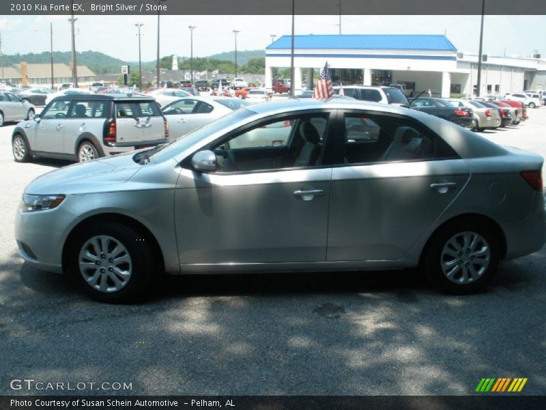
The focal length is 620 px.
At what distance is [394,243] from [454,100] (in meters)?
25.5

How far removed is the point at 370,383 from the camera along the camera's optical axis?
12.9 feet

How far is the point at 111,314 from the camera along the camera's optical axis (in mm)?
4996

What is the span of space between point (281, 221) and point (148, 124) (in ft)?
27.7

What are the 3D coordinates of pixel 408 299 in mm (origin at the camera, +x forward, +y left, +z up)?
(5453, -1192, -831)

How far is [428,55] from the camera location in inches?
2628

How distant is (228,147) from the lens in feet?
17.9

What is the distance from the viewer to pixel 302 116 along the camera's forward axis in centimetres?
547

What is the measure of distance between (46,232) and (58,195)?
32 cm

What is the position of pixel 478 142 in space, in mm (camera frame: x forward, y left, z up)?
(5562, -1846, 560)

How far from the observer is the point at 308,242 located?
523 centimetres

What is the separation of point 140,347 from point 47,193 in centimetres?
169

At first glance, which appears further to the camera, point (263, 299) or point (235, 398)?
point (263, 299)

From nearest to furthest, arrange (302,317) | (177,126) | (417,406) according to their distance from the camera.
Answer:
(417,406), (302,317), (177,126)

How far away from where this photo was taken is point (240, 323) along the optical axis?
4.86 metres

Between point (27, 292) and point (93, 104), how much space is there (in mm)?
8195

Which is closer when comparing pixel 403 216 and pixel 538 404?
pixel 538 404

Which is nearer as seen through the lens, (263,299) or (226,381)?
(226,381)

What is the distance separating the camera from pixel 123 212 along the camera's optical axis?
5.05 m

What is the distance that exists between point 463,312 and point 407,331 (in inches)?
26.7

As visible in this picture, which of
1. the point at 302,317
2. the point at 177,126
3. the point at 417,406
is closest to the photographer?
the point at 417,406

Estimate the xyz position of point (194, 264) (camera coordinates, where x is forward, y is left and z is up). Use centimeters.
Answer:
(519, 66, -50)

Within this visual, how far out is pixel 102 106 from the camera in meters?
12.8
